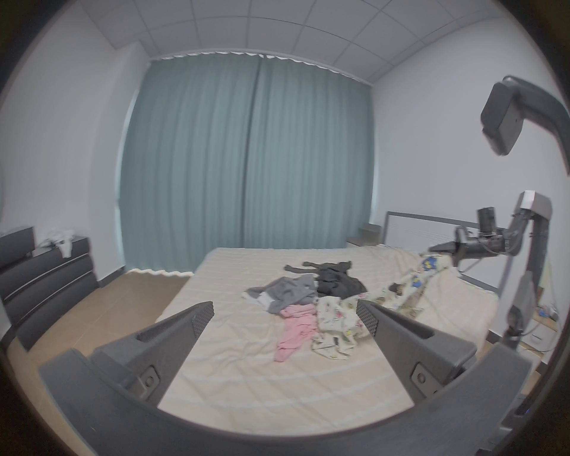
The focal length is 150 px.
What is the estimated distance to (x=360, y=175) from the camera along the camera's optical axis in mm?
1899

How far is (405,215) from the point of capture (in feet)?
4.74

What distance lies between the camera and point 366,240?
6.413 ft

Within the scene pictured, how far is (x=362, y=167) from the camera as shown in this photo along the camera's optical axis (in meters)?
1.89

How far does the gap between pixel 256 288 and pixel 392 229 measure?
1732mm

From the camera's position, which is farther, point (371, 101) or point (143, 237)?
point (371, 101)

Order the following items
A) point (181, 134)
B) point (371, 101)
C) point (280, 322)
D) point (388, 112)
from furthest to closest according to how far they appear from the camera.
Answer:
point (371, 101) > point (388, 112) > point (181, 134) > point (280, 322)

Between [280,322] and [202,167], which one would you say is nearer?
[280,322]

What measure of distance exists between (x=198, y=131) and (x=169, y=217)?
3.287ft

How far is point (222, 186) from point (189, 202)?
39.7cm

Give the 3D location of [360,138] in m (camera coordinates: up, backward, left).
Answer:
(1.231, -1.806, -1.044)

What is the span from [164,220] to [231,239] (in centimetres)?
81.2

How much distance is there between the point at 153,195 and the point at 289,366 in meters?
1.94

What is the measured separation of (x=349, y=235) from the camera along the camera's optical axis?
2.02 meters

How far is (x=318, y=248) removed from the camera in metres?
1.92

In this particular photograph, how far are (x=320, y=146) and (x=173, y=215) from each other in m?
1.88

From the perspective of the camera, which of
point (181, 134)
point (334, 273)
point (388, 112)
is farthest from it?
point (388, 112)

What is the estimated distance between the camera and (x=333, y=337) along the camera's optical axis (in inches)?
17.84

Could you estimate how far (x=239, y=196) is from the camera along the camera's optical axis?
159.2cm

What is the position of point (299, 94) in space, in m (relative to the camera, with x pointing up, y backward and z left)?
(1.658, -1.537, -0.188)

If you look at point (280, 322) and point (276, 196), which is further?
point (276, 196)

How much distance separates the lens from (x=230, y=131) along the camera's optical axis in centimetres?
144.9

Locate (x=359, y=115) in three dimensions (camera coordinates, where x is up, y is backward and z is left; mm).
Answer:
(1598, -1749, -1059)
